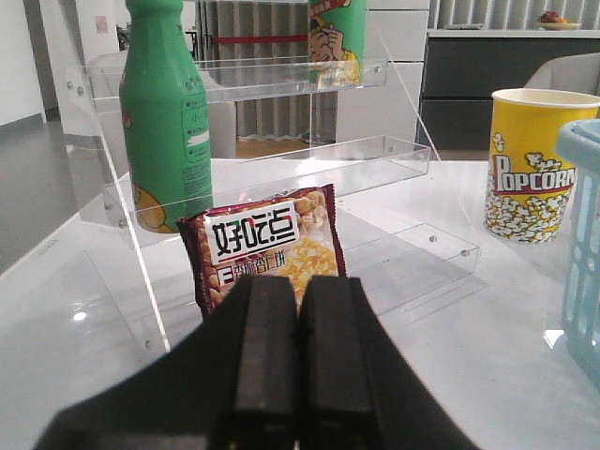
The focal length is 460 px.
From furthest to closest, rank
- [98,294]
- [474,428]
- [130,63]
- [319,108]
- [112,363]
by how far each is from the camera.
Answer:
1. [319,108]
2. [98,294]
3. [112,363]
4. [130,63]
5. [474,428]

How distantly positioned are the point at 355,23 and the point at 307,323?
0.475 meters

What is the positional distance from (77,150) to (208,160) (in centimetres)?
18.7

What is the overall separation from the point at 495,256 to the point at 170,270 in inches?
15.11

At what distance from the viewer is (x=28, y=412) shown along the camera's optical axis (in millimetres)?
333

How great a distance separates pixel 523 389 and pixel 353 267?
21.8cm

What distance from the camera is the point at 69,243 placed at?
0.589 meters

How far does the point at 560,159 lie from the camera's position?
1.738 ft

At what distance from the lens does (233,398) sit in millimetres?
71

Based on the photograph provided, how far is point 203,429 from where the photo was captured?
0.060 meters

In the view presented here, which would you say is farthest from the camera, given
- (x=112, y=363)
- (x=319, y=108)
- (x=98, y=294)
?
(x=319, y=108)

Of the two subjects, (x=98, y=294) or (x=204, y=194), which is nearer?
(x=204, y=194)

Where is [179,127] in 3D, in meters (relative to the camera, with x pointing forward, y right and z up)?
(0.351, -0.093, 0.059)

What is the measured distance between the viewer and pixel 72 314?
44.7cm

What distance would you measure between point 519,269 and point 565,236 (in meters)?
0.124

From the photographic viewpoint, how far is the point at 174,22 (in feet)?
1.114

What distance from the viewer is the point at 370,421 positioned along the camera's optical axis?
0.069 metres

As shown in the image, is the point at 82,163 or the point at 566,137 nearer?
the point at 566,137

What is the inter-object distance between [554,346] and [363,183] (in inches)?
8.90

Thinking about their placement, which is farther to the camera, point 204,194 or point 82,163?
point 82,163

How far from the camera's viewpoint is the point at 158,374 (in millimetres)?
72

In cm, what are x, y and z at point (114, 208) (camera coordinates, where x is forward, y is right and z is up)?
(37.3, -15.0, -0.4)

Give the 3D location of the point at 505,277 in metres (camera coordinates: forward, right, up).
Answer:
(0.509, 0.225, -0.080)
